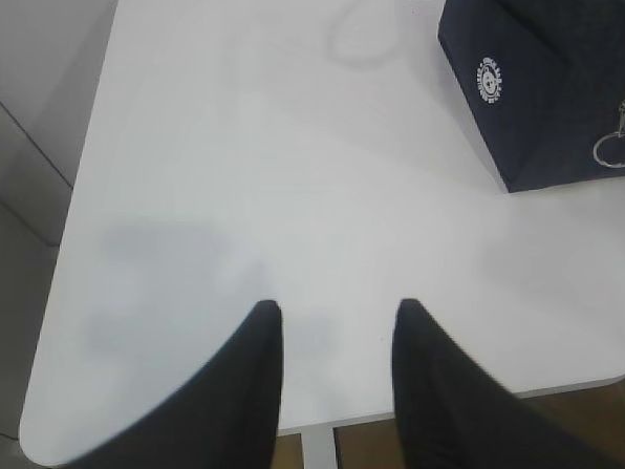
### The lunch bag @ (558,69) - right of the hand or not? Reply YES or NO.
YES.

### The small round white logo - right of the hand or not? Reply YES or NO.
YES.

### Determine the axial distance between the fingertips and the lunch bag. [metres]
0.210 meters.

### on the wrist cam picture how far up or down is the small round white logo from where the fingers aim
[metres]
Up: 0.024 meters.

### Quick check: fingertips to the small round white logo, along the approach axis, how far, in metres?
0.270 meters.

### up or down in the picture so the gripper points at the lunch bag
Up.

